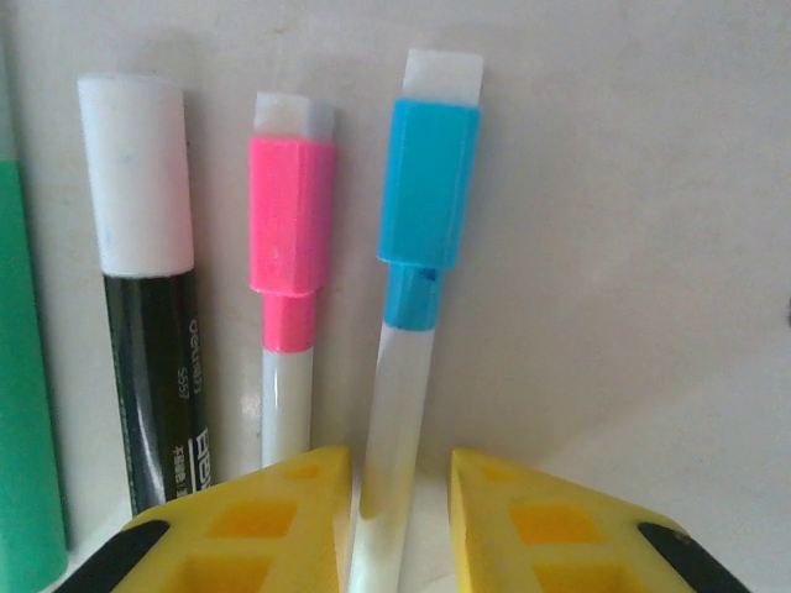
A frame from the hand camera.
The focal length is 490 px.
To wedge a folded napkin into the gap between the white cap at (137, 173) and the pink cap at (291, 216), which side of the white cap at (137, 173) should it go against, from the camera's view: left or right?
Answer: right
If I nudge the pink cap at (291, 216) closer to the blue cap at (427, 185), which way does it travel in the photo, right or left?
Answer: right
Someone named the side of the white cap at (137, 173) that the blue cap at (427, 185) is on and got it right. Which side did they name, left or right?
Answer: right
